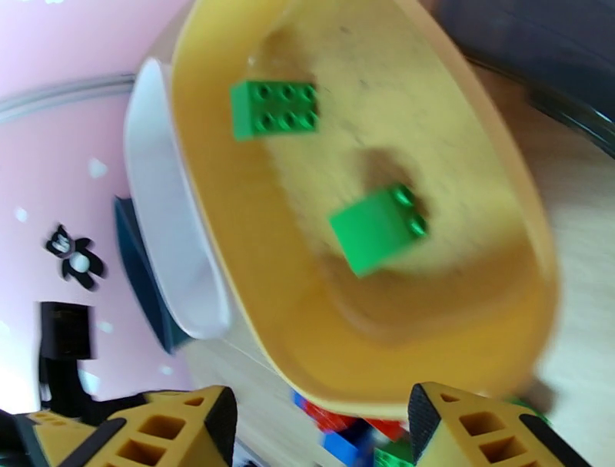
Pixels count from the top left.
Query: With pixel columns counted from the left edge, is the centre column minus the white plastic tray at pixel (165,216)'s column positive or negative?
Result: Positive.
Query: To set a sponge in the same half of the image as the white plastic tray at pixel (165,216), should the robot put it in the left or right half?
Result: Left.
